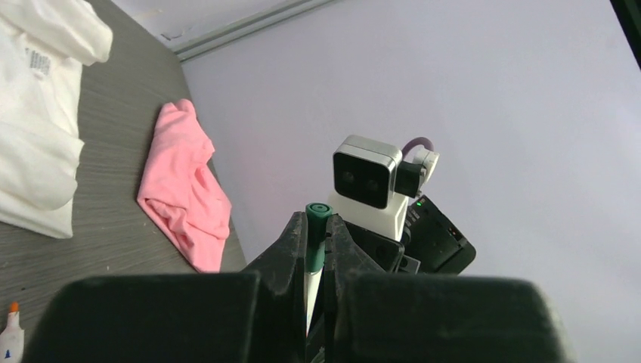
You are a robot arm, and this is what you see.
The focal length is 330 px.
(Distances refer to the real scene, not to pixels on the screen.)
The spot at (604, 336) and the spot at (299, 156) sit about 71 cm from each other.
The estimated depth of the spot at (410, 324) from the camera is 3 cm.
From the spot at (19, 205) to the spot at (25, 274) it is 5 cm.
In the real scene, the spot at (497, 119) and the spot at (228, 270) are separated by 62 cm, point to point.
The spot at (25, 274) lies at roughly 24 cm from the camera.
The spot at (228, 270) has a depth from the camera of 59 cm.
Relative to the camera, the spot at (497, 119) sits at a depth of 69 cm.
